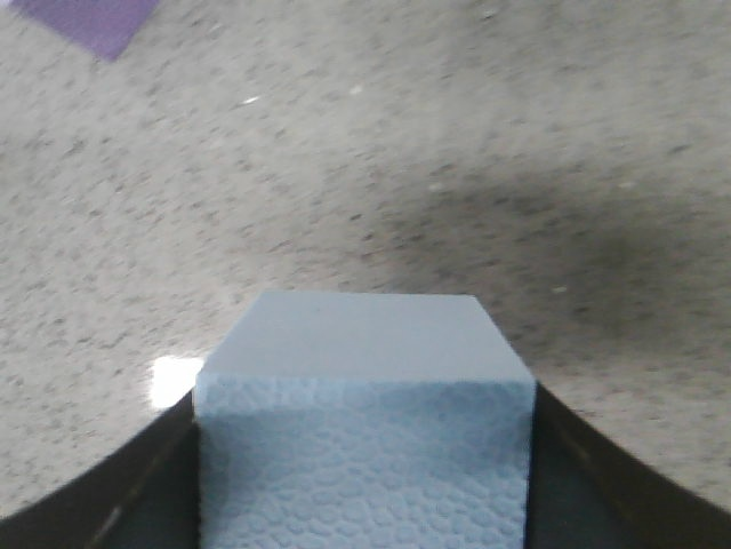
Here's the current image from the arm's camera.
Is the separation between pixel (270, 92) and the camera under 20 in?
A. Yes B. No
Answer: A.
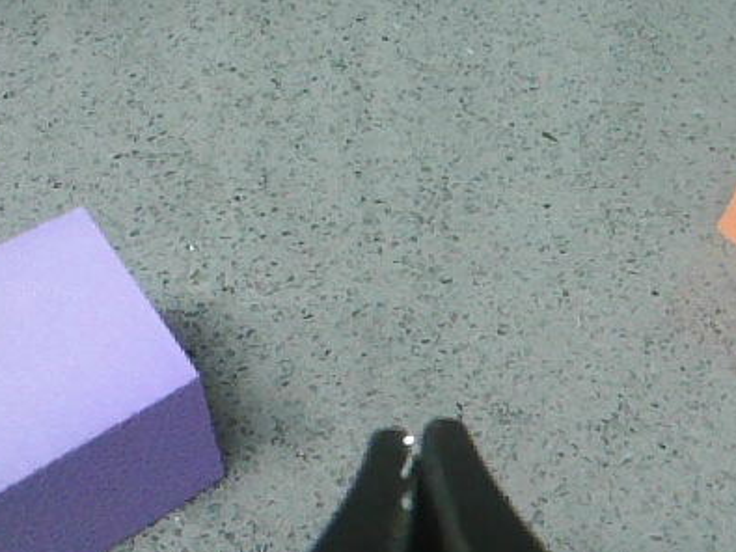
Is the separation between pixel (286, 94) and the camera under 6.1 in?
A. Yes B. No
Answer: B.
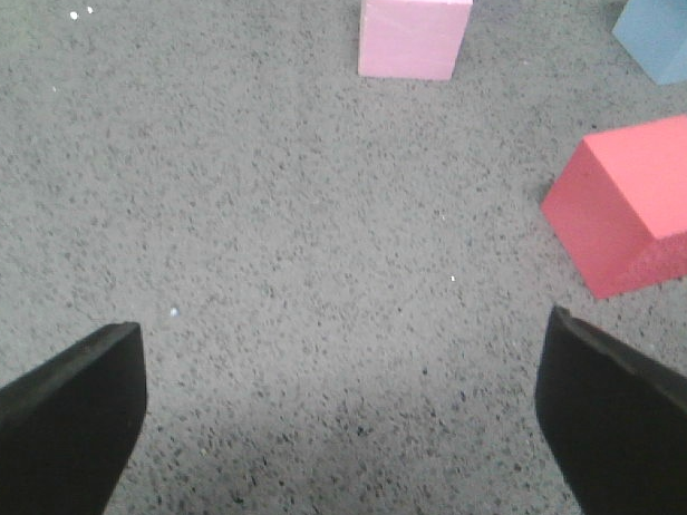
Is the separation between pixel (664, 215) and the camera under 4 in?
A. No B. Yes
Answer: A.
